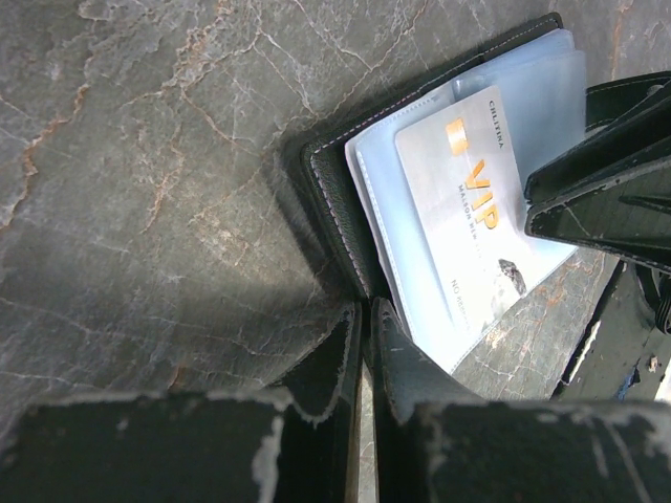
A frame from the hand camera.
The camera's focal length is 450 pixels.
What's the depth to point column 121, row 96 in cm? Return JSON. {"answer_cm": 11.0}
What's the depth to point column 473, row 178 in cm? Return JSON. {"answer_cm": 16.4}
What's the depth to point column 640, row 109 in cm? Return JSON. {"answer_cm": 15.9}
What's the depth to point column 37, row 61 in cm? Return JSON. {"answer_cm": 10.1}
What's the depth to point column 55, row 36 in cm? Return JSON. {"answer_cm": 10.2}
What's the depth to point column 289, row 294 in cm? Return JSON. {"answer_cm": 14.0}
